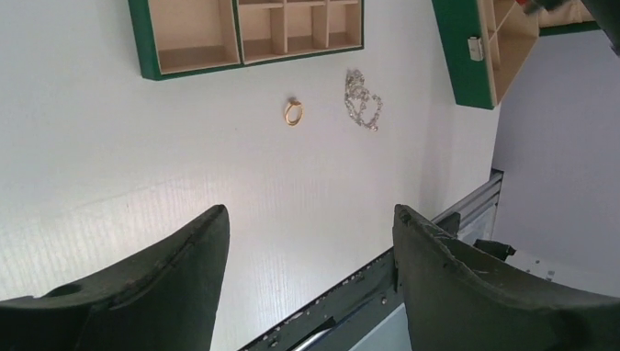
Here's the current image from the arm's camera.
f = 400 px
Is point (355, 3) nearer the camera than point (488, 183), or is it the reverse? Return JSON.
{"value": "point (355, 3)"}

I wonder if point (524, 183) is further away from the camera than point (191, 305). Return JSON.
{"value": true}

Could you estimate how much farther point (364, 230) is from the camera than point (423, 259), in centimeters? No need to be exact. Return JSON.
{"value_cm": 42}

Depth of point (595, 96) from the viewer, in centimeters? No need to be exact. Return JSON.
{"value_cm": 70}

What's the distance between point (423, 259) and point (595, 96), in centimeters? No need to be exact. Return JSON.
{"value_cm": 79}

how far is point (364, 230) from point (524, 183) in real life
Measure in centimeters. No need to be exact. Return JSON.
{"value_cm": 50}

